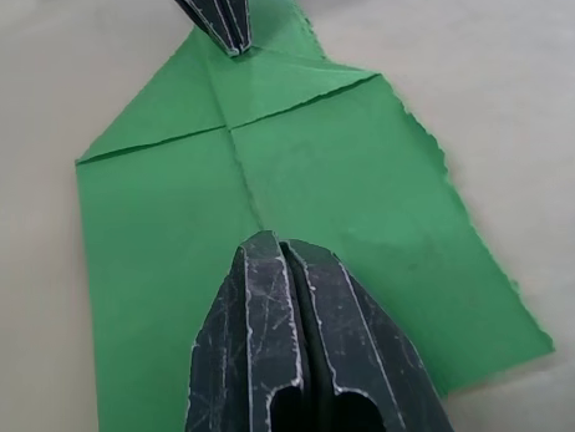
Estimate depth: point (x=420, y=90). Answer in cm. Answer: Point (x=420, y=90) sits 12.0 cm from the camera.
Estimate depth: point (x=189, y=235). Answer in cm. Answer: Point (x=189, y=235) sits 11.5 cm from the camera.
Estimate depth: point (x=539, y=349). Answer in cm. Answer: Point (x=539, y=349) sits 9.4 cm from the camera.
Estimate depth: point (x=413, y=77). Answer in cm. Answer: Point (x=413, y=77) sits 12.2 cm from the camera.
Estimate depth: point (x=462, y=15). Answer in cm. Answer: Point (x=462, y=15) sits 13.0 cm from the camera.
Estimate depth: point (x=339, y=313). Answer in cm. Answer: Point (x=339, y=313) sits 7.1 cm from the camera.
